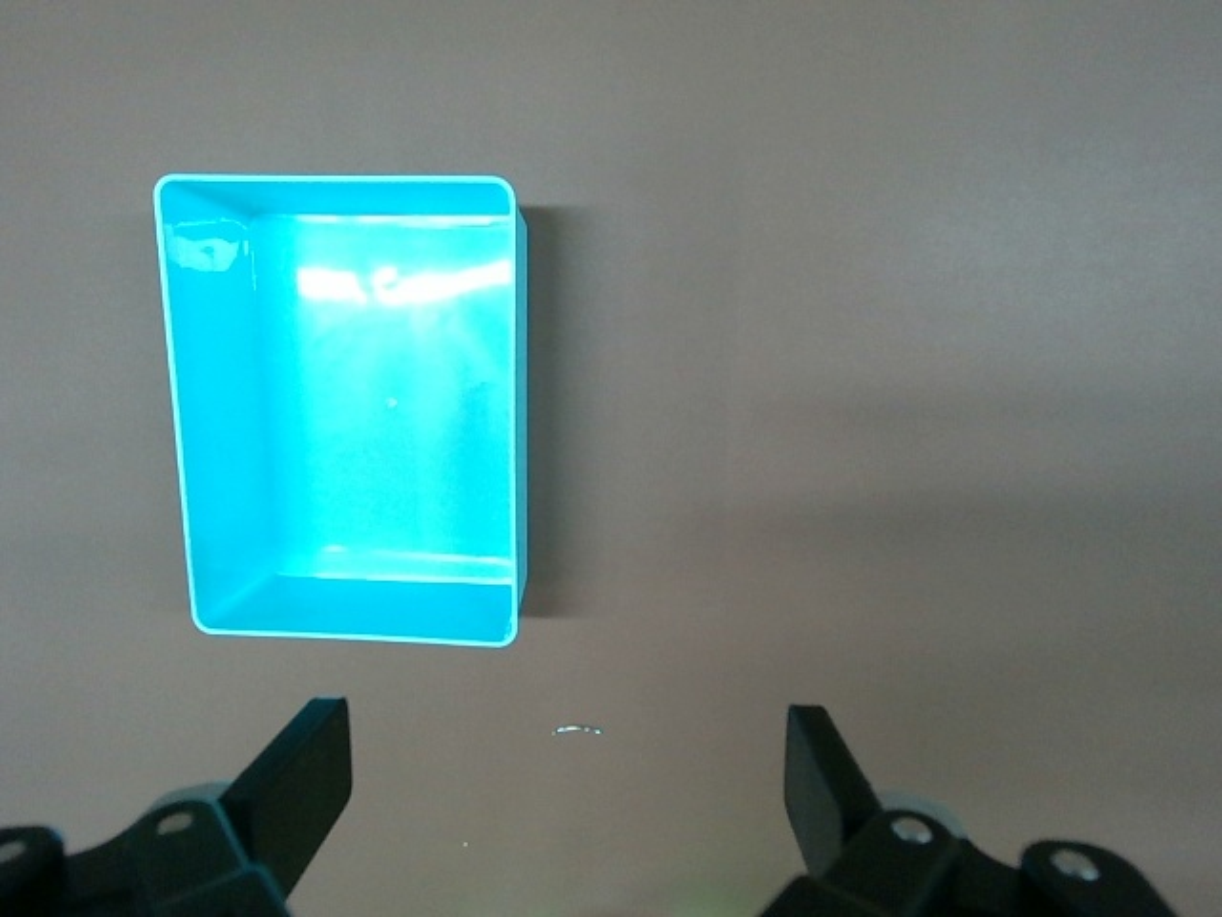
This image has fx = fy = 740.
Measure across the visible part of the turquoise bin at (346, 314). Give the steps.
Real span ≈ 24.4 cm
Opposite edges: (174, 410), (524, 410)
Span in the image = 524 - 174 = 350 px
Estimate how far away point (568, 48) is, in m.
0.544
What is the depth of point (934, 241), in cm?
55.9
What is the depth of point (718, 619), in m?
0.623
